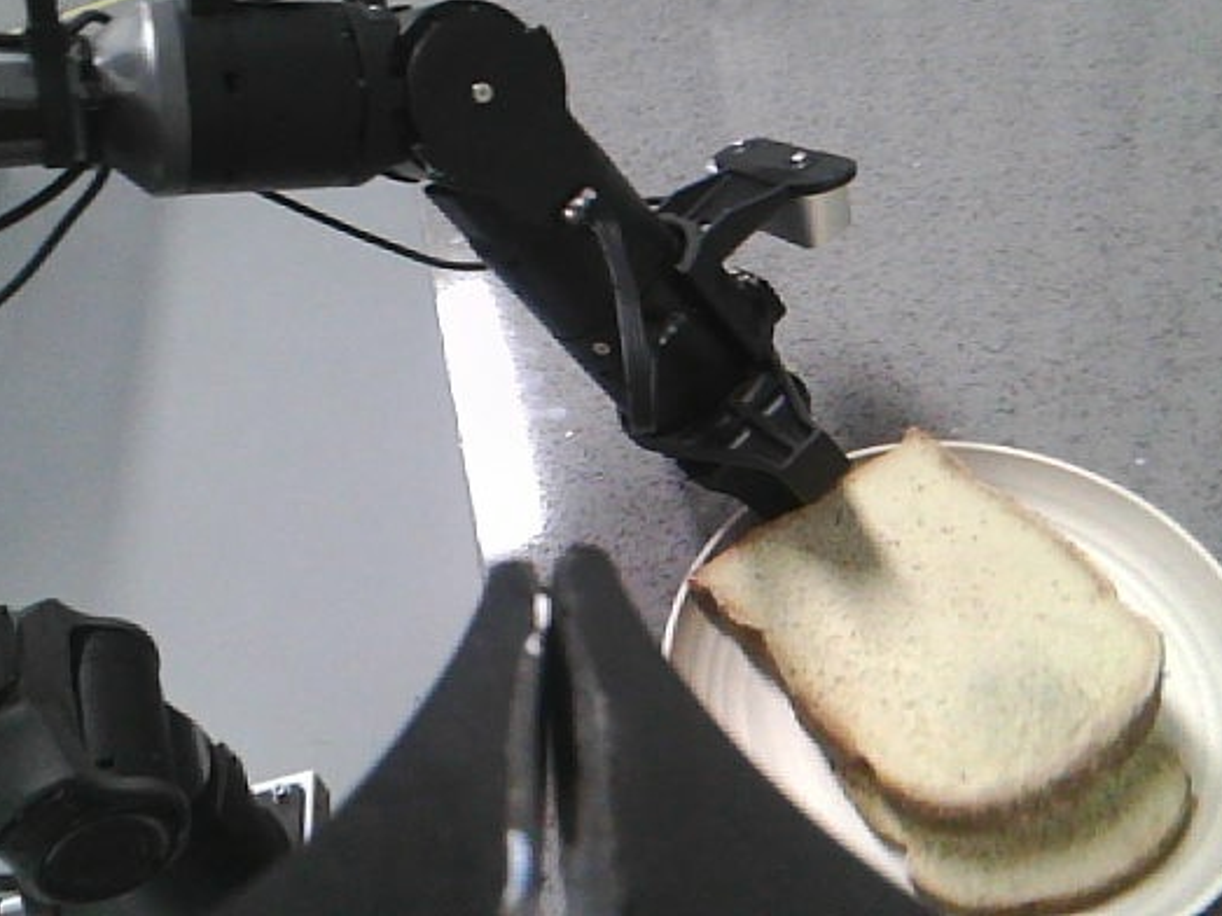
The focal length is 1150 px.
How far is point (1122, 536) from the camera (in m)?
0.427
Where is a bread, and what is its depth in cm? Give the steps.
Pixel: (949, 646)
Edge pixels: (830, 495), (1071, 787)
Size in the image = √((1071 - 830)² + (787 - 495)²) = 379 px
Real size ≈ 13.1 cm
Distance from the camera = focal length · real size / size in the image = 1150 · 13.1 / 379 = 39.7 cm
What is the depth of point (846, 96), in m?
0.720
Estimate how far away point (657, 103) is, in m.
0.773
